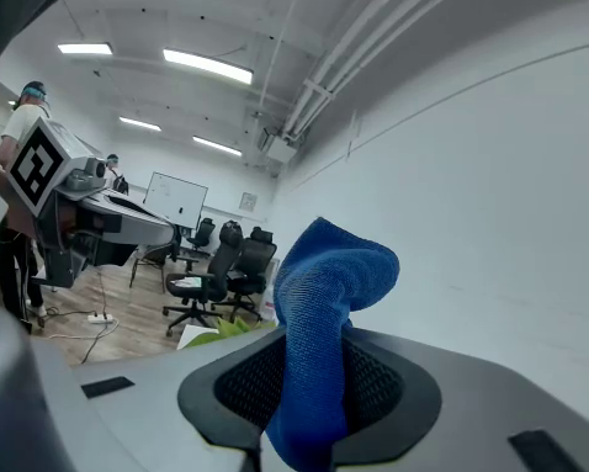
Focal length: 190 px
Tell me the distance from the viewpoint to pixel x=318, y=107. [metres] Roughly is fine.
The camera is 2.1 m from pixel x=318, y=107.
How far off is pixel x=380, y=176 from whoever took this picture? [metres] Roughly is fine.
1.3 m.
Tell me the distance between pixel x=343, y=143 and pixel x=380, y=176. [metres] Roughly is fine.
approx 1.1 m
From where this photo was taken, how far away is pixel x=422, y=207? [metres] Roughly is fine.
0.9 m.
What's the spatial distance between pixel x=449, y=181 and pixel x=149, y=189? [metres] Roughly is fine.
roughly 4.8 m
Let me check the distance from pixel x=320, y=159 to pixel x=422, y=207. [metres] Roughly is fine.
Roughly 2.1 m in a straight line.
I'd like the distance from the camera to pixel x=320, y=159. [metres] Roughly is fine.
It's about 2.7 m away.
